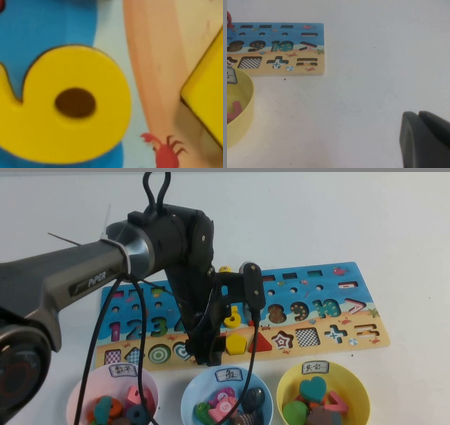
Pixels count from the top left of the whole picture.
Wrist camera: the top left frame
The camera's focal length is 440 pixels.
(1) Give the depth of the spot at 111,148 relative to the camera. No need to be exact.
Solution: 11 cm or so.
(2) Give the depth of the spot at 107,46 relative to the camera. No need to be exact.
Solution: 11 cm or so.
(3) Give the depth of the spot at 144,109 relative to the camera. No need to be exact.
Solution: 11 cm or so.
